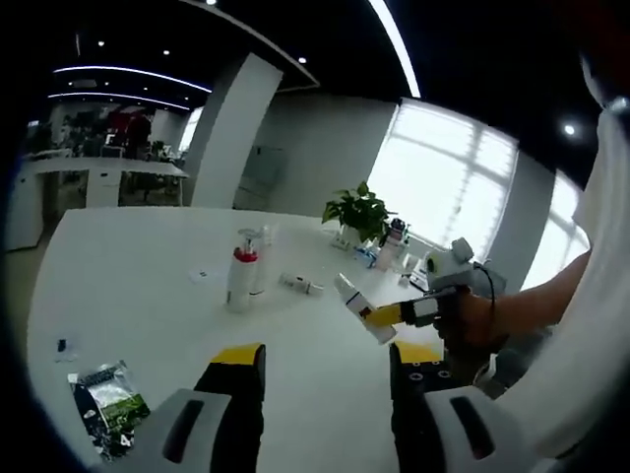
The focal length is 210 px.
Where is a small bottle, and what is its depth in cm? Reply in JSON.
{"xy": [291, 281], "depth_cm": 55.1}
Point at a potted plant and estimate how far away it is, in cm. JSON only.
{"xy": [361, 214], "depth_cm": 105.1}
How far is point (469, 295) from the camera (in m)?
0.242
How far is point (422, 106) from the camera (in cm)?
205.1
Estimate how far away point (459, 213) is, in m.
2.020
